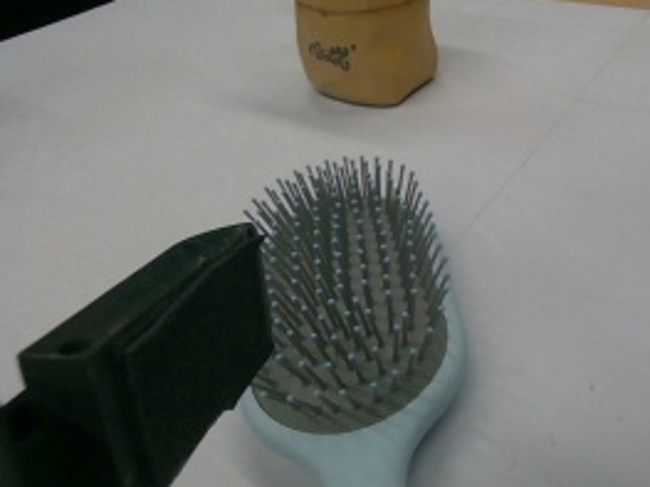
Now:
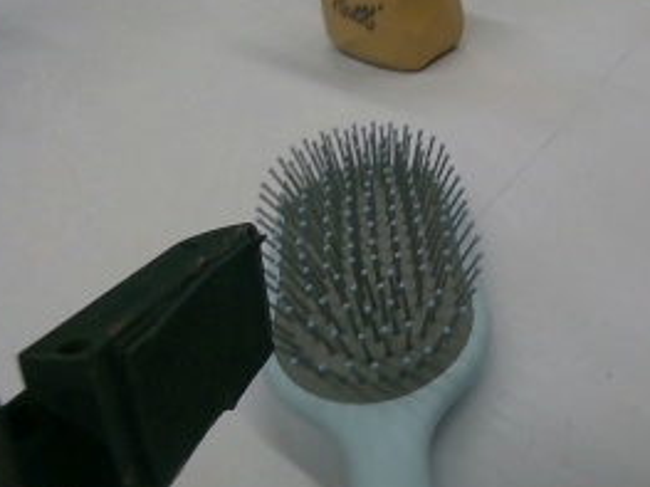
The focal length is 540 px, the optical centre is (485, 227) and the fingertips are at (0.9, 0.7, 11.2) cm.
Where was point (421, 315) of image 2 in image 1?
[392, 339]
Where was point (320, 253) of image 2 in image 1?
[290, 286]
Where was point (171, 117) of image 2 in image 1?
[158, 170]
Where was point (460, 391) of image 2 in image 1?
[438, 414]
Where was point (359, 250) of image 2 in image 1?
[331, 281]
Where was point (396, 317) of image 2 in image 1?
[367, 344]
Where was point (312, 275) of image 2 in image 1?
[283, 309]
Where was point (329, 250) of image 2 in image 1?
[298, 283]
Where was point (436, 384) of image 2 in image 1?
[411, 408]
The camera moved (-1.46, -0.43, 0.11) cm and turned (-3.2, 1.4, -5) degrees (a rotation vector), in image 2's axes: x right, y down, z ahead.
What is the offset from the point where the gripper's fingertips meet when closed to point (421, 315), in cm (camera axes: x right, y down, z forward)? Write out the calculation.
In image 1: (392, 339)
Lens distortion: small
Corrected for the turn = (392, 339) rotated by (3.2, -1.4, 5) degrees = (371, 299)
Shift in x = 371 - 421 = -50 px
Pixels from centre = 371 - 485 = -114 px
Depth = (focal length × move right - pixels from centre × move ahead) / shift = (540 × (-1.46) - (-114) × 0.11) / (-50) = (-788.4 - (-12.54)) / (-50) = -775.86 / (-50) = 15.5 cm
Right of the camera = (x - centre x) × depth / focal length = (421 - 485) × 15.5 / 540 = -1.8 cm
Down from the camera = (y - centre y) × depth / focal length = (315 - 227) × 15.5 / 540 = 2.5 cm
Offset = (right, down, depth) - fingertips = (-1.8, 2.5, 15.5) - (0.9, 0.7, 11.2) = (-2.7, 1.8, 4.3) cm
Between the fingers? no
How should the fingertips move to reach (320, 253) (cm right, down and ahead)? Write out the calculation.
In image 1: (290, 286)
Lens distortion: small
Corrected for the turn = (290, 286) rotated by (3.2, -1.4, 5) degrees = (273, 238)
Shift in x = 273 - 320 = -47 px
Pixels from centre = 273 - 485 = -212 px
Depth = (focal length × move right - pixels from centre × move ahead) / shift = (540 × (-1.46) - (-212) × 0.11) / (-47) = (-788.4 - (-23.32)) / (-47) = -765.08 / (-47) = 16.3 cm
Right of the camera = (x - centre x) × depth / focal length = (320 - 485) × 16.3 / 540 = -5.0 cm
Down from the camera = (y - centre y) × depth / focal length = (253 - 227) × 16.3 / 540 = 0.8 cm
Offset = (right, down, depth) - fingertips = (-5.0, 0.8, 16.3) - (0.9, 0.7, 11.2) = (-5.9, 0.1, 5.1) cm
Between the fingers? no
